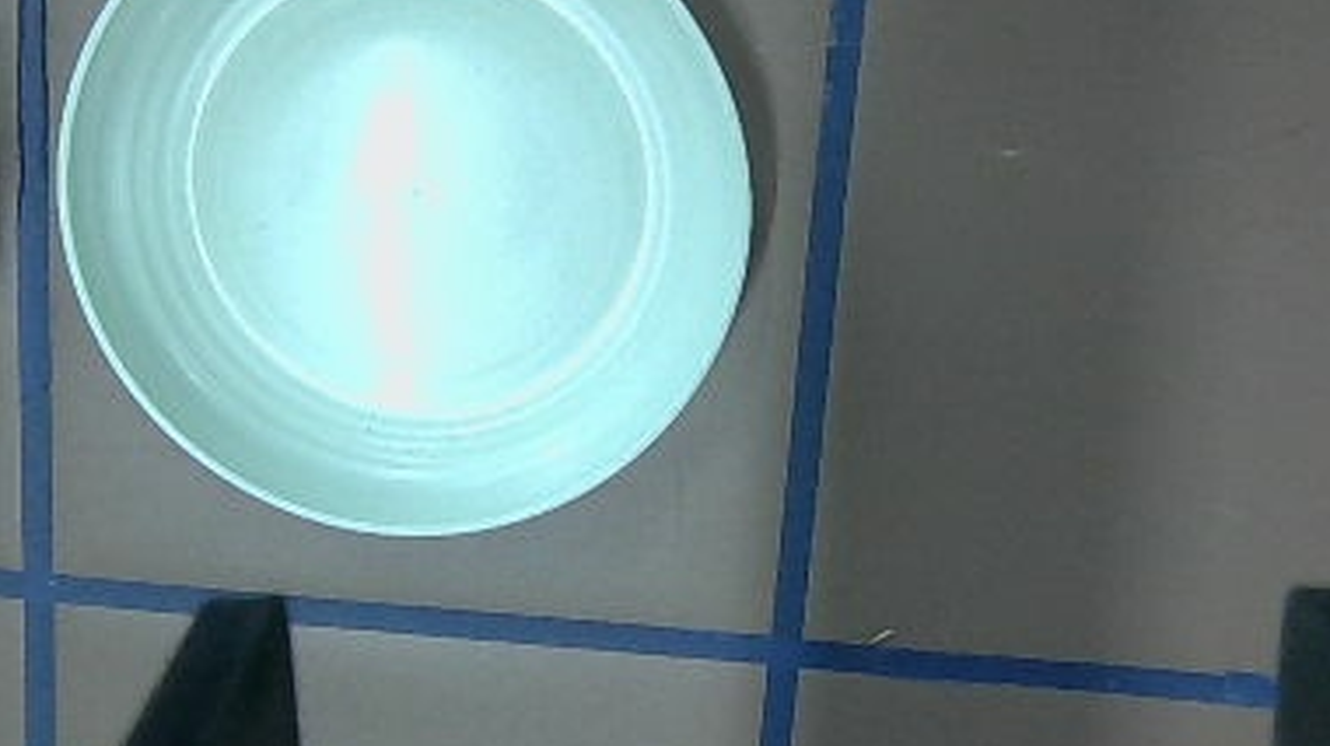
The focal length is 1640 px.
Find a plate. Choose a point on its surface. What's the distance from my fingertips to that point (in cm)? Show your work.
Where the fingertips would meet: pixel (782, 626), depth ≈ 15.9 cm
Plate: pixel (407, 197), depth ≈ 48.3 cm
Forward = object depth − fingertip depth = 48.3 − 15.9 = 32.4 cm
Right of the fingertips ≈ -8.7 cm
Down from the fingertips ≈ -4.8 cm
Distance = √(forward² + right² + down²) = √(32.4² + (-8.7)² + (-4.8)²) = 33.9 cm
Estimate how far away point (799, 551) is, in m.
0.51
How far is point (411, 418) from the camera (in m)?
0.49
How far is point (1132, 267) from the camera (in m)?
0.48
